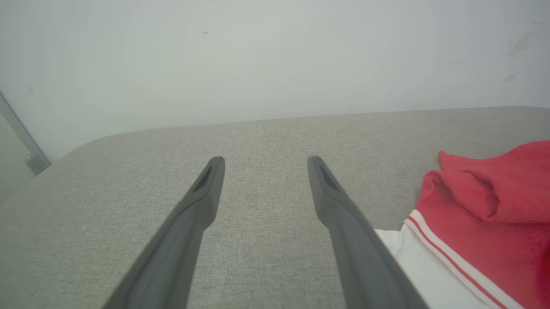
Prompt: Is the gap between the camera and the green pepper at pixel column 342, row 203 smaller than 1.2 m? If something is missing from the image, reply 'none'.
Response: none

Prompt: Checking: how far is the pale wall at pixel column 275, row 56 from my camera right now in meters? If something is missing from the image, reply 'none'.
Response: Relative to the camera, the pale wall at pixel column 275, row 56 sits at a depth of 0.526 m.

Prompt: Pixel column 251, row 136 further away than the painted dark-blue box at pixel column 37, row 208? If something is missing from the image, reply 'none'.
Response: none

